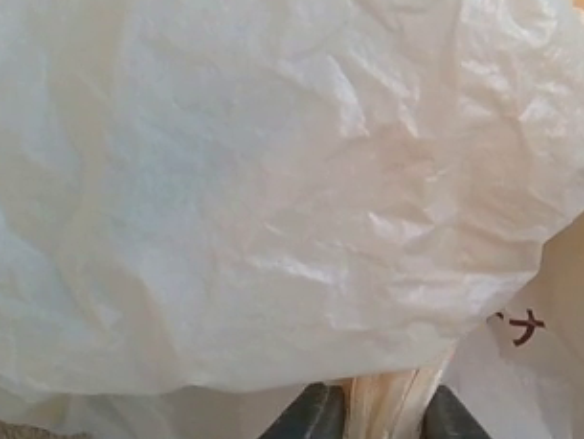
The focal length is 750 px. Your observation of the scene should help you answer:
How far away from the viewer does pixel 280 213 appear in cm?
13.1

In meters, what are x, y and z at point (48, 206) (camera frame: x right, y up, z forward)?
(-0.044, 0.002, 0.146)

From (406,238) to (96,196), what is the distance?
5.6 centimetres

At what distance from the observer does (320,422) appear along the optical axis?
0.12 meters

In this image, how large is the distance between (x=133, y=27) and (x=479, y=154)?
0.06 meters

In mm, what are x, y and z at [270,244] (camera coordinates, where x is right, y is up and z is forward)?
(-3, -4, 131)

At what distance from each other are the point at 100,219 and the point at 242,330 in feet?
0.11

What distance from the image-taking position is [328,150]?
0.13 m

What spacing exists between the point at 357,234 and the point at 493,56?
37 millimetres

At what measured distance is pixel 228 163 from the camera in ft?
0.43

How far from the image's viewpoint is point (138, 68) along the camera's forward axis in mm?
135

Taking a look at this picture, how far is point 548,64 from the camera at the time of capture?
126 mm

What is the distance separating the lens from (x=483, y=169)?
12.9cm

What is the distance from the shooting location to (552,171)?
128 mm

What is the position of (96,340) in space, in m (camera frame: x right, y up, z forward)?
(-0.036, -0.023, 0.143)

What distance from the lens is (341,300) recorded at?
0.13 m

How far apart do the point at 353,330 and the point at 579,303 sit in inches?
2.49
